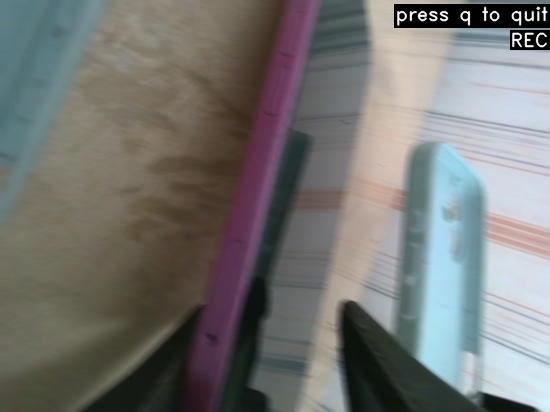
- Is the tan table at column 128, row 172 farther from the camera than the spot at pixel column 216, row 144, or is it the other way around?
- It's the spot at pixel column 216, row 144.
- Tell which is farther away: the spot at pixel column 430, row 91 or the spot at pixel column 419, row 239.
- The more distant is the spot at pixel column 430, row 91.
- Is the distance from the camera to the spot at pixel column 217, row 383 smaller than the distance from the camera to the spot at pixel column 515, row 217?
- Yes.
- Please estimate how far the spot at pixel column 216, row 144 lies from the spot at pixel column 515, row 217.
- ~40.6 centimetres
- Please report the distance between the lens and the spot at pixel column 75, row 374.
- I'd say 7.4 centimetres.
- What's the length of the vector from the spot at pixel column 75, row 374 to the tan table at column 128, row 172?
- My estimate is 4.7 centimetres.
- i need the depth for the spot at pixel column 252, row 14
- 8.5 centimetres, roughly.
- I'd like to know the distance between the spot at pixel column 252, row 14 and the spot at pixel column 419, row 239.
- Straight line: 9.2 centimetres.
